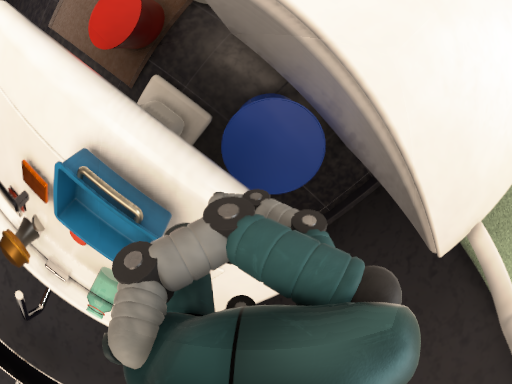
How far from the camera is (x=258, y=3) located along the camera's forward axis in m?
0.167

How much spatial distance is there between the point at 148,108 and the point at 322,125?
92.3 centimetres

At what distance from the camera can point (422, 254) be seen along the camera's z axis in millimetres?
717

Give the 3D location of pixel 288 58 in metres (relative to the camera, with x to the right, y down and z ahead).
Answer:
(0.069, -0.283, 0.358)

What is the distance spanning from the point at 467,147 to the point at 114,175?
23.18 inches

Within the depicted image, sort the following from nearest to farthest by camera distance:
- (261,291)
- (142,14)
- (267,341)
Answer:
(267,341)
(261,291)
(142,14)

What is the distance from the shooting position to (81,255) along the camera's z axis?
0.393m

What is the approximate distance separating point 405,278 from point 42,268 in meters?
1.613

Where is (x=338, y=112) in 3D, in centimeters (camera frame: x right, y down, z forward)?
(19.5, -18.8, 42.3)

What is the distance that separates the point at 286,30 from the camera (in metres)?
0.193

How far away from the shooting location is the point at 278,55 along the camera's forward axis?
0.420 m

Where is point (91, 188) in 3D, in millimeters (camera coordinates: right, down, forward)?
(-204, -4, 191)

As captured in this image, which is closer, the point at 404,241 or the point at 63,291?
the point at 63,291

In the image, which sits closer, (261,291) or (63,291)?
(261,291)

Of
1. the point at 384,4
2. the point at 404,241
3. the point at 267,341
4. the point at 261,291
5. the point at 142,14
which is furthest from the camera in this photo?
the point at 404,241

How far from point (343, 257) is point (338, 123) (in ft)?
2.128

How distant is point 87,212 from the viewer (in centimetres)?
27.5

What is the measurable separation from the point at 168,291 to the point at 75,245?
22.22 inches

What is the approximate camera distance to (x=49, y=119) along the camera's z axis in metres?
0.194

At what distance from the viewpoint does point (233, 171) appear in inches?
34.95

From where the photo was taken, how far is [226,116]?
1.052m

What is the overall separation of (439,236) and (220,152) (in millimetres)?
1122

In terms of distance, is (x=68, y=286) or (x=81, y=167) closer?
(x=81, y=167)
